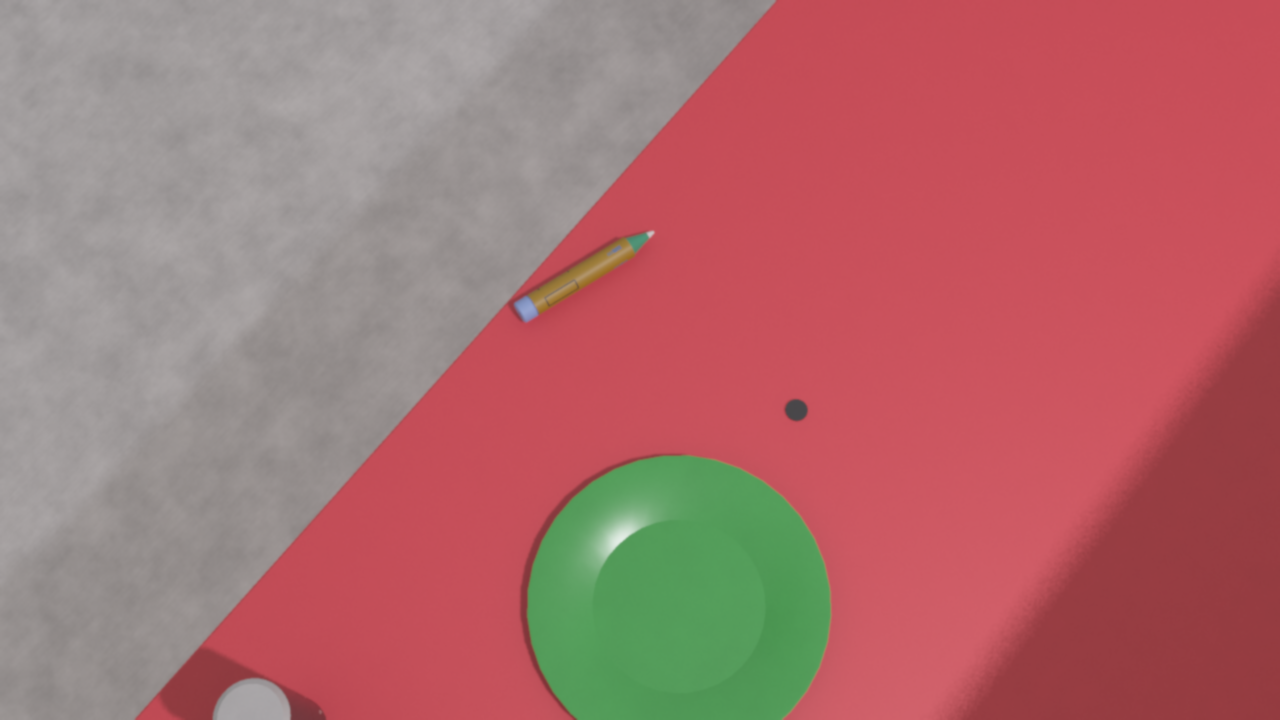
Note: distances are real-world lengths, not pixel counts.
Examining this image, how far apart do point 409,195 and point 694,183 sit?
81.4cm

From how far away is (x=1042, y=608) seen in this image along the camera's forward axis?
3.919ft

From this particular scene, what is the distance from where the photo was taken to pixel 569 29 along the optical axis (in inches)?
83.09

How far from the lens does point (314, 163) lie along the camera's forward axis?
80.84 inches

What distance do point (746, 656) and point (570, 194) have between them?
980 mm

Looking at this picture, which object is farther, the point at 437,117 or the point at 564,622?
the point at 437,117

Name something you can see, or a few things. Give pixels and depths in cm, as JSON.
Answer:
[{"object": "coin", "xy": [796, 410], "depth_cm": 124.3}]

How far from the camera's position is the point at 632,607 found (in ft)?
3.92

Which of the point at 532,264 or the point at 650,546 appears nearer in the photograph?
the point at 650,546

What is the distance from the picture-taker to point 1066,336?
4.140 ft

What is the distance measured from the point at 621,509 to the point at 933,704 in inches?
11.12

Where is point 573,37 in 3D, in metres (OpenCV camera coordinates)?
(-0.091, -0.443, 2.107)

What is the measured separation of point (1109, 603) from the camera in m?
1.20

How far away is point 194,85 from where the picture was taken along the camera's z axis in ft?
6.86

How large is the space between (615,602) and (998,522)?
310mm

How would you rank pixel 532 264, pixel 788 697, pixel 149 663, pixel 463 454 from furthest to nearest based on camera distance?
1. pixel 532 264
2. pixel 149 663
3. pixel 463 454
4. pixel 788 697

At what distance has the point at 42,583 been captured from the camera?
6.185 ft

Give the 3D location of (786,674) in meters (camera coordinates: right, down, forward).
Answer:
(0.112, 0.240, 1.169)
